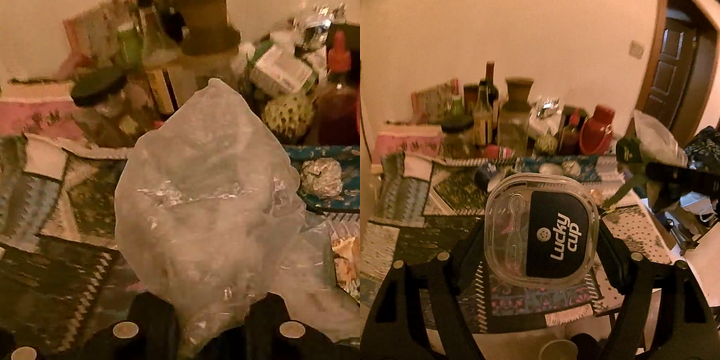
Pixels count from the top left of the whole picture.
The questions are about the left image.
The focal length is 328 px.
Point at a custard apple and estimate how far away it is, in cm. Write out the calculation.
Pixel: (283, 111)
Endpoints: (273, 98), (307, 129)
Size in pixels = sqrt((307 - 273)^2 + (129 - 98)^2) = 46 px
True size: about 6.6 cm
Depth = focal length * true size / size in pixels = 328 * 6.6 / 46 = 47.1 cm
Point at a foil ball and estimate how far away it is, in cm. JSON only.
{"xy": [321, 178], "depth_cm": 37.2}
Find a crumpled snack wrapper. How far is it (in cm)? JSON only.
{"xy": [358, 265], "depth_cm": 31.1}
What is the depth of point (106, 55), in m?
0.714
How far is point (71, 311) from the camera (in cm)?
36.3
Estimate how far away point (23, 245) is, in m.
0.456
